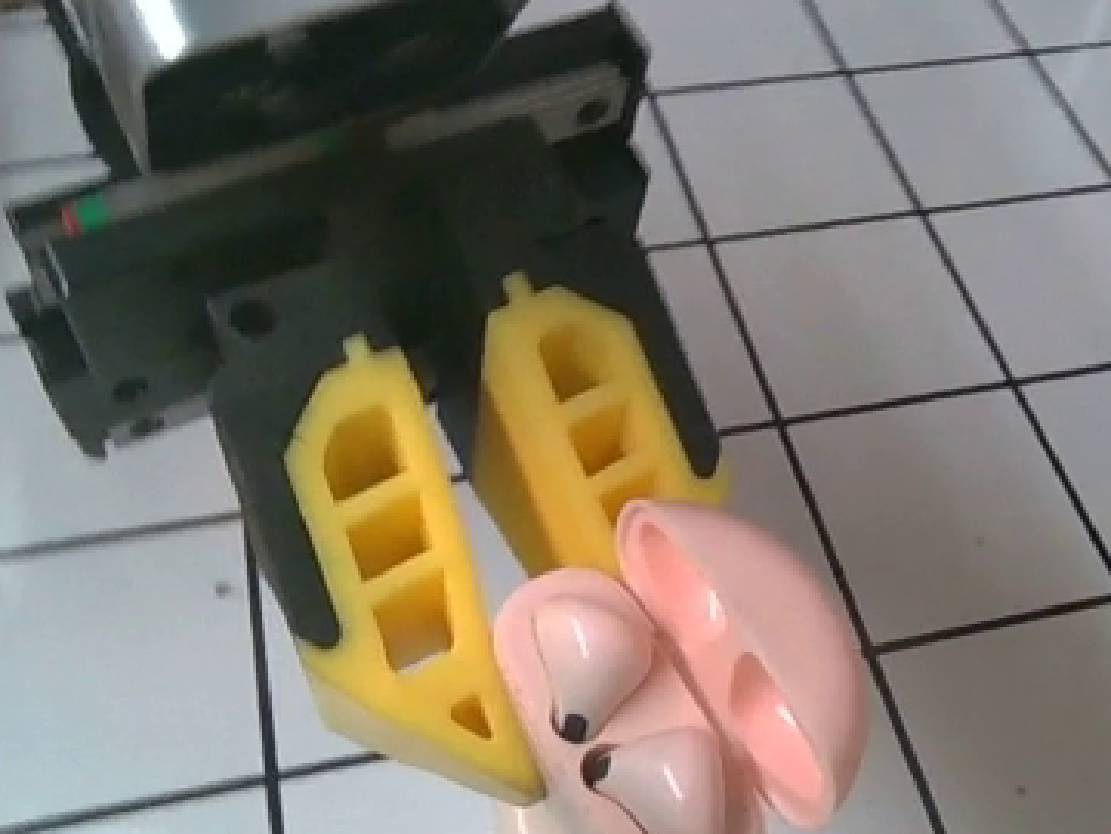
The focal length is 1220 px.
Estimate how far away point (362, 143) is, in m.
0.171
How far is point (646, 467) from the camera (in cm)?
17.3
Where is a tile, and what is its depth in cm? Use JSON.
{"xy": [1053, 739], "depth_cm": 40.5}
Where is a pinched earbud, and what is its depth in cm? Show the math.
Pixel: (594, 647)
Edge pixels: (585, 600), (610, 718)
Size in pixels = √((610 - 585)² + (718 - 600)²) = 121 px
Real size ≈ 1.5 cm
Distance from the camera = focal length · real size / size in pixels = 1220 · 1.5 / 121 = 15.1 cm
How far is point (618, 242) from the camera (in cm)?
17.6
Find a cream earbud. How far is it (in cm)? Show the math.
Pixel: (668, 776)
Edge pixels: (631, 743), (724, 828)
Size in pixels = √((724 - 631)² + (828 - 743)²) = 126 px
Real size ≈ 1.5 cm
Distance from the camera = focal length · real size / size in pixels = 1220 · 1.5 / 126 = 14.5 cm
